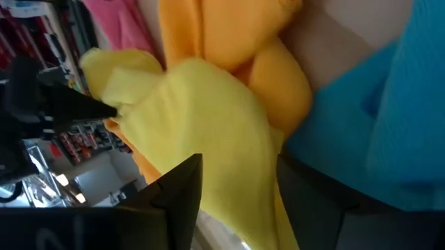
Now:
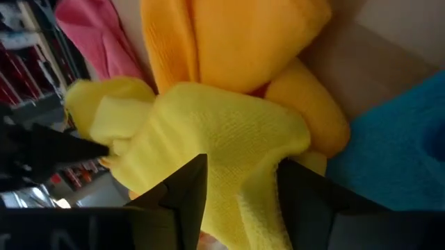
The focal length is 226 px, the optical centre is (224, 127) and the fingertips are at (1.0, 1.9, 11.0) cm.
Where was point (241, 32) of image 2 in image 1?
[240, 13]
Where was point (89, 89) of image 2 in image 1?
[103, 57]
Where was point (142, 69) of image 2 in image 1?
[152, 44]
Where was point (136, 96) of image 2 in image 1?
[144, 67]
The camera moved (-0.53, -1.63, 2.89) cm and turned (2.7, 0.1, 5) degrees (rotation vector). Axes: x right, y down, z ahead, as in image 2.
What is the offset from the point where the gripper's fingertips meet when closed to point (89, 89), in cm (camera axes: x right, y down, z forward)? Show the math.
In image 1: (103, 57)
Lens distortion: small
Corrected for the turn = (103, 57) rotated by (-2.7, -0.1, -5) degrees = (99, 79)
Parallax in x = 99 - 89 = 10 px
Pixels from centre = 99 - 224 = -125 px
Depth = (focal length · move right - pixels from centre · move ahead) / parallax = (226 · (-0.53) - (-125) · 2.89) / 10 = (-119.78 - (-361.25)) / 10 = 241.47 / 10 = 24.1 cm
Right of the camera = (x - centre x) · depth / focal length = (89 - 224) · 24.1 / 226 = -14.4 cm
Down from the camera = (y - centre y) · depth / focal length = (89 - 127) · 24.1 / 226 = -4.1 cm
From the fingertips = (right, down, depth) - fingertips = (-14.4, -4.1, 24.1) - (1.0, 1.9, 11.0) = (-15.4, -6.0, 13.1) cm
Between the fingers? no
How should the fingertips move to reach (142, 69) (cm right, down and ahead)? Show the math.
In image 1: (152, 44)
Lens distortion: small
Corrected for the turn = (152, 44) rotated by (-2.7, -0.1, -5) degrees = (146, 62)
Parallax in y = 62 - 69 = -7 px, too small to triangulate
Depth by eye ≈ 25.0 cm
Right of the camera = (x - centre x) · depth / focal length = (142 - 224) · 25.0 / 226 = -9.1 cm
Down from the camera = (y - centre y) · depth / focal length = (69 - 127) · 25.0 / 226 = -6.4 cm
From the fingertips = (right, down, depth) - fingertips = (-9.1, -6.4, 25.0) - (1.0, 1.9, 11.0) = (-10.1, -8.3, 14.0) cm
Between the fingers? no
